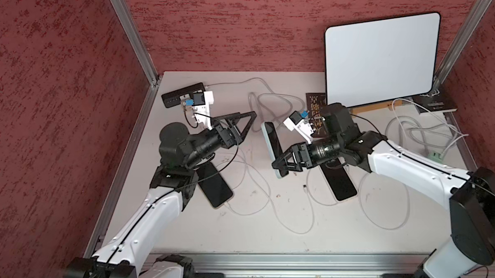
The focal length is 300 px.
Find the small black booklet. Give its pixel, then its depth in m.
(438, 100), 1.151 m
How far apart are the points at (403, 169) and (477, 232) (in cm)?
14.4
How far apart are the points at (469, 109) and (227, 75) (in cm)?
93.0
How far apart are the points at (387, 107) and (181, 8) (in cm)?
81.0
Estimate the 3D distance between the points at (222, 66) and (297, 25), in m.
0.364
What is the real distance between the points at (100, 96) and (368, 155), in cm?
80.4
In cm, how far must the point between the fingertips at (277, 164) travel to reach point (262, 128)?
10.5
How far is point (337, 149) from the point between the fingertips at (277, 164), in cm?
16.7
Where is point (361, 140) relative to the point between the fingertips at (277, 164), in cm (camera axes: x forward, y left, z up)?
-12.9, -18.4, 7.8
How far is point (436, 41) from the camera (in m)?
1.046
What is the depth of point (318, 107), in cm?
112.0
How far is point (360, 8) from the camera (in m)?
1.023
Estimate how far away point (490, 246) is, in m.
0.448
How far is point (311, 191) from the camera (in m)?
0.927
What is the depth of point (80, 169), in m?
0.834
